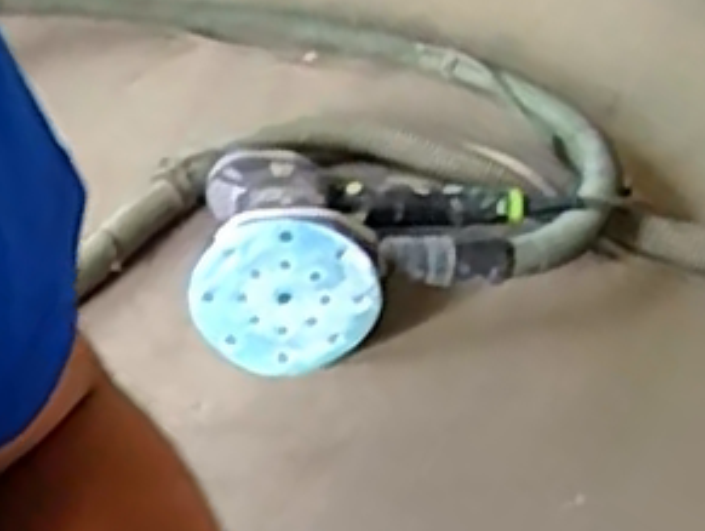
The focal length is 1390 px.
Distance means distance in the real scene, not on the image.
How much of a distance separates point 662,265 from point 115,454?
3.022 ft

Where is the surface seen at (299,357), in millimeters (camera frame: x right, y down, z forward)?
(-43, 74, 1118)

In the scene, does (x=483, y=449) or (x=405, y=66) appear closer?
(x=483, y=449)

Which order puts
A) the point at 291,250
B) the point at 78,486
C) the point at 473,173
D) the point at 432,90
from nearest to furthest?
the point at 78,486 → the point at 291,250 → the point at 473,173 → the point at 432,90

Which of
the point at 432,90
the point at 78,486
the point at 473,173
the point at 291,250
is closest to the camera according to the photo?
the point at 78,486

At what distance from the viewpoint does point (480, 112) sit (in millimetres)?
1319

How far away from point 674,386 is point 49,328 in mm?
923

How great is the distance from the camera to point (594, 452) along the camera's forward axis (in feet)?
3.885

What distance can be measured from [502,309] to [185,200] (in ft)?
0.968

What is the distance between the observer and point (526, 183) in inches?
48.18

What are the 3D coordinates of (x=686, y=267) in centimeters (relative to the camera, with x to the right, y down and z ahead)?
(29.1, 0.3, 124.0)

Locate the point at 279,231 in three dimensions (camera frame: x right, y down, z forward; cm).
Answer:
(-5.5, -2.6, 105.1)

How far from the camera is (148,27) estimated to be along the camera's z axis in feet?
4.595

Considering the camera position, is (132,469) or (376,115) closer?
(132,469)

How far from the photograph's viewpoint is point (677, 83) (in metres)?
1.483

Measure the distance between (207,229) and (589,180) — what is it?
343mm

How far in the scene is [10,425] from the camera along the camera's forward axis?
359 millimetres

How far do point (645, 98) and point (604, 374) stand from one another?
0.416 meters

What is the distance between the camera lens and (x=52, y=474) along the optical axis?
383mm

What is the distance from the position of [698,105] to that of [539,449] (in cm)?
48.4

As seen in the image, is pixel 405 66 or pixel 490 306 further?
pixel 405 66

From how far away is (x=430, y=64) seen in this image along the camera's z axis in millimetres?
1346

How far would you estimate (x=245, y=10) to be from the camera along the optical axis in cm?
138.3
